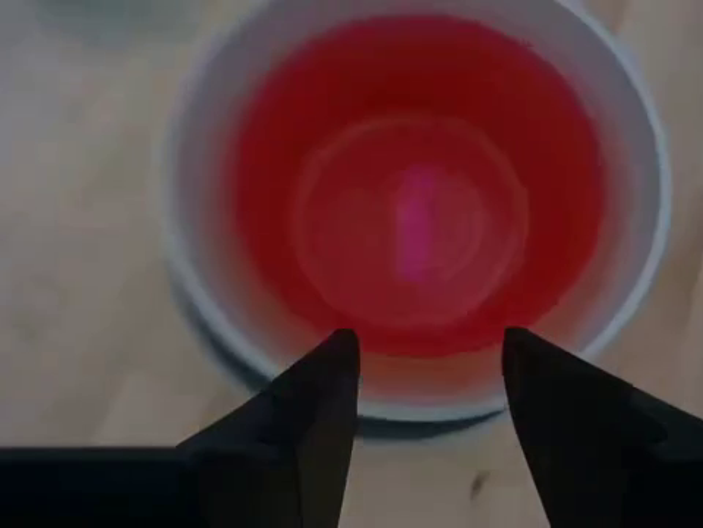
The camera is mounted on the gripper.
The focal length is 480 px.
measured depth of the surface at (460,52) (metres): 0.172
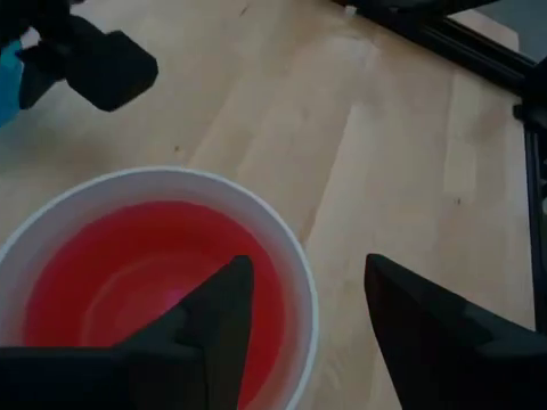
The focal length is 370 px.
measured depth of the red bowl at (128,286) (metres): 0.222
